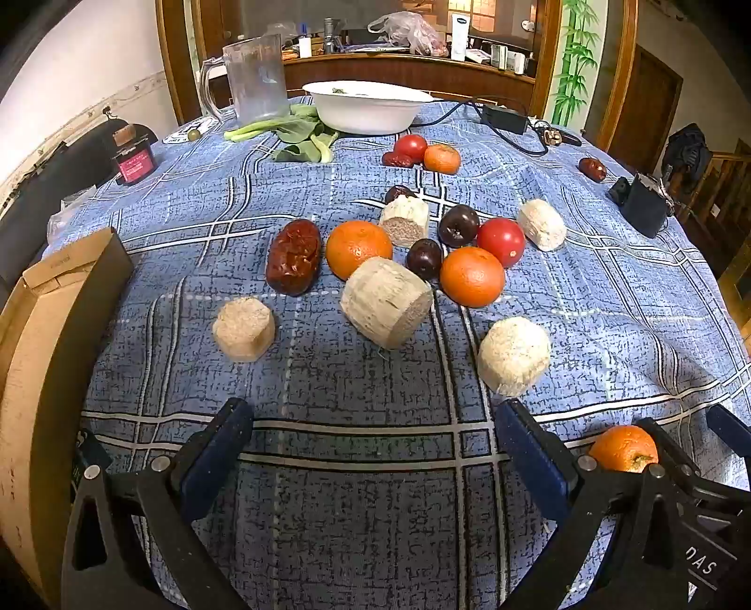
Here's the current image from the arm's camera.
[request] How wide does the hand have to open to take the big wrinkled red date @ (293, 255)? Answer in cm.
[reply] Just about 2.6cm.
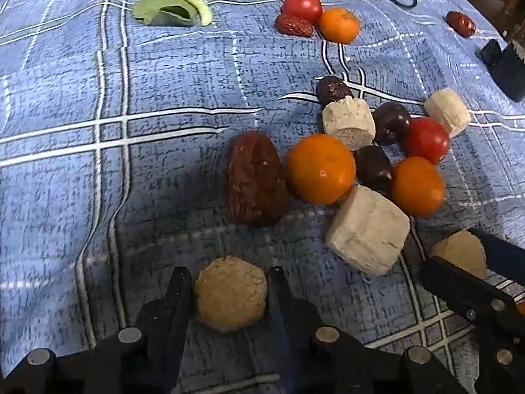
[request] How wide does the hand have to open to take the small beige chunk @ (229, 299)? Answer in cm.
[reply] Just about 2.7cm.
